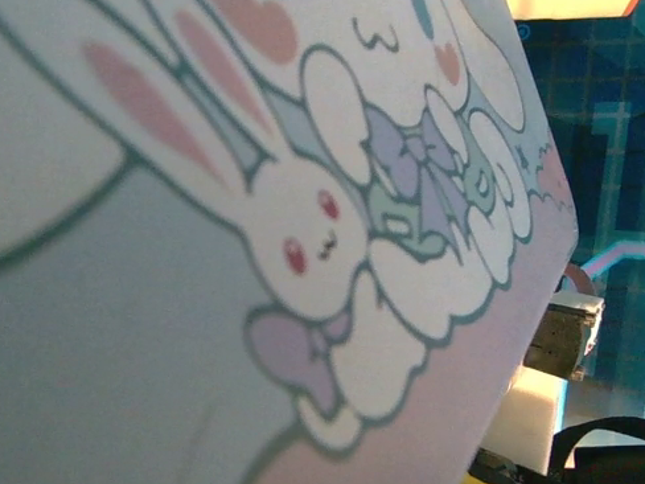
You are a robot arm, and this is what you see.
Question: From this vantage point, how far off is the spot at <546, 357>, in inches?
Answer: 6.7in

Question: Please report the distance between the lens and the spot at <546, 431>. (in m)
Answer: 0.171m

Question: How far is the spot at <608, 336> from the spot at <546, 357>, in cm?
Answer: 47.4cm

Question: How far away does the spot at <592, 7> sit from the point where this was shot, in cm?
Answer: 39.6cm

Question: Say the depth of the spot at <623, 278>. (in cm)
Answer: 56.9cm

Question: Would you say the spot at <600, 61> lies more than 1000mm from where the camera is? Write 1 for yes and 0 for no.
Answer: 0

